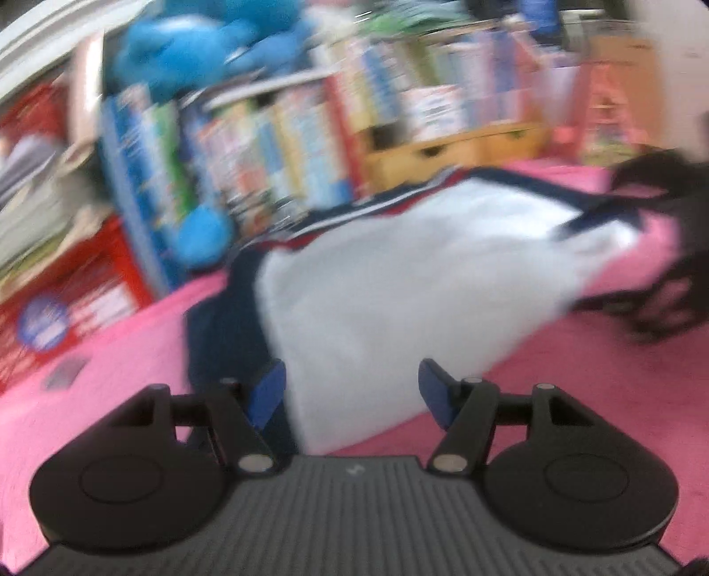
Q1. What depth would a depth sensor at the camera report for the spot at (366, 46)? Give it in centimeters.
A1. 46.4 centimeters

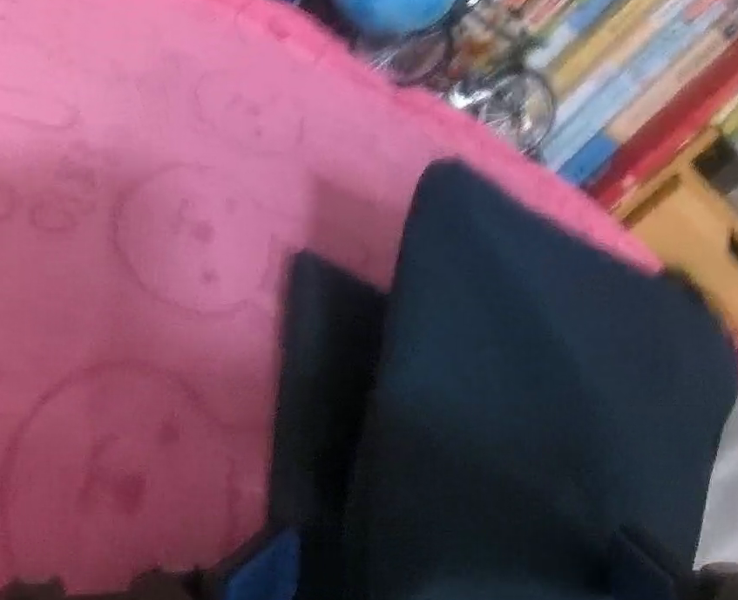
Q2. What depth would a depth sensor at the camera report for the spot at (537, 275)? Give it in centimeters.
A2. 17.4 centimeters

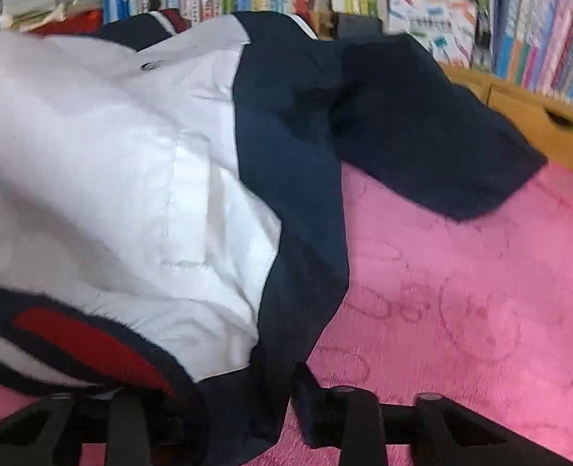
Q3. What depth would a depth sensor at the camera report for the spot at (561, 327)? Give it in centimeters.
A3. 21.6 centimeters

